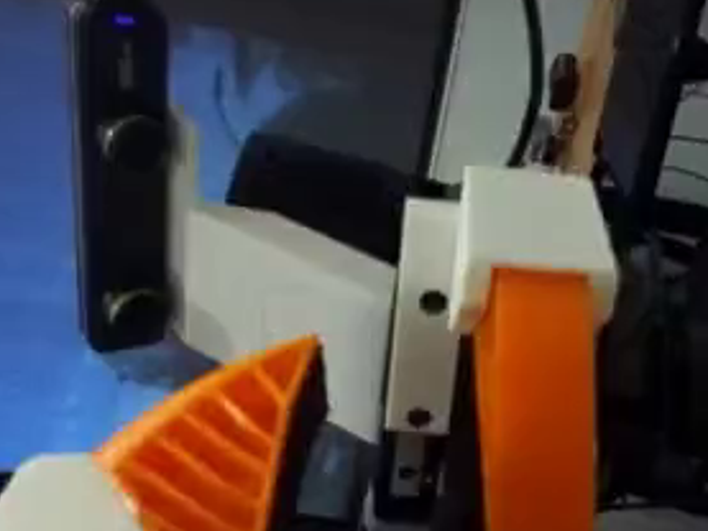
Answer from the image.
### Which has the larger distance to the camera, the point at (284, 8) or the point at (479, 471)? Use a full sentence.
In terms of distance to the camera, between the point at (284, 8) and the point at (479, 471) the larger belongs to the point at (284, 8).

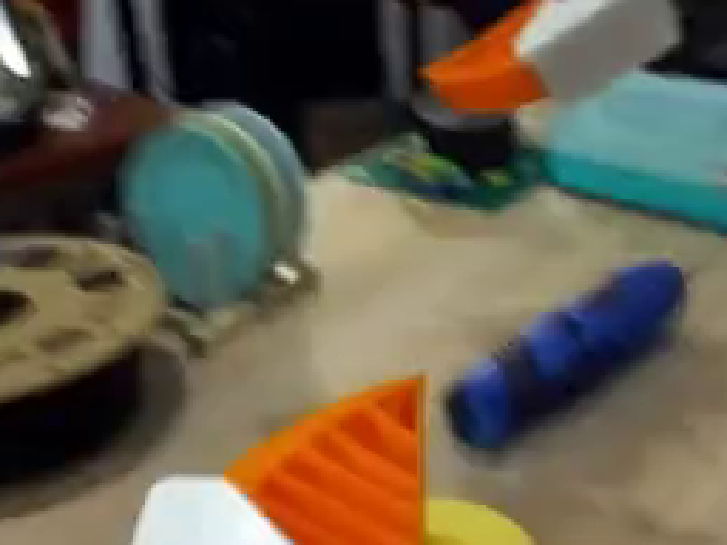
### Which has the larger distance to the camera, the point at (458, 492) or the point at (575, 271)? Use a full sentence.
In terms of distance to the camera, between the point at (458, 492) and the point at (575, 271) the larger belongs to the point at (575, 271).

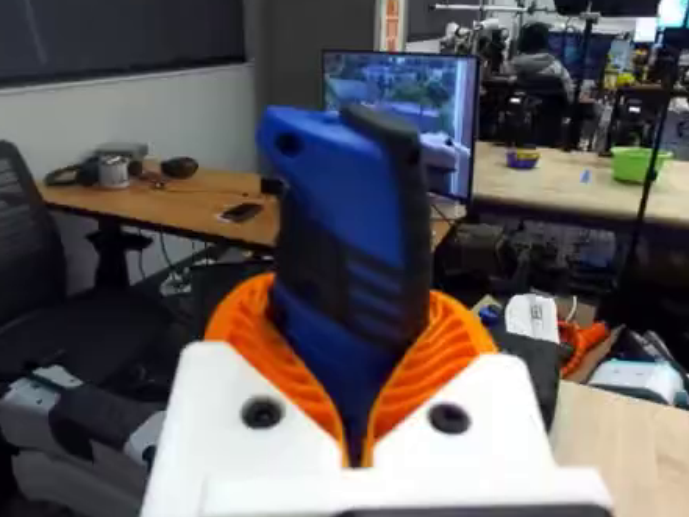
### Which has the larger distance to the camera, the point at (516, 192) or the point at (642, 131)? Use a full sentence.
In terms of distance to the camera, between the point at (516, 192) and the point at (642, 131) the larger belongs to the point at (642, 131).

